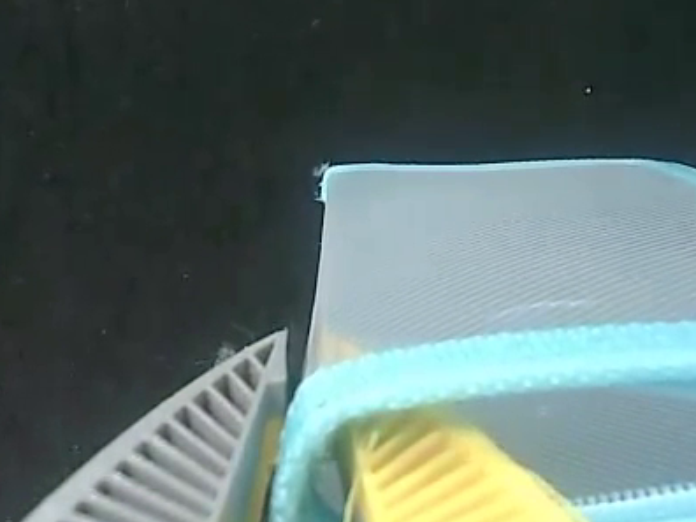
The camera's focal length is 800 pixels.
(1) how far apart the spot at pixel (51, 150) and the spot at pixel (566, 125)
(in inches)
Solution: 7.6 inches
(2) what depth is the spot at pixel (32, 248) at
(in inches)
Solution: 11.8 inches
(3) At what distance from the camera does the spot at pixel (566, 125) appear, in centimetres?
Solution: 29.9 centimetres
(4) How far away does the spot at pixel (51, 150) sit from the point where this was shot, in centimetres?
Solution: 30.1 centimetres
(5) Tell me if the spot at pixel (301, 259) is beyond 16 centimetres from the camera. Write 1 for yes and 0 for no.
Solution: 1
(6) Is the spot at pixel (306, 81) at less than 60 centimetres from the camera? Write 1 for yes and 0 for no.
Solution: 1
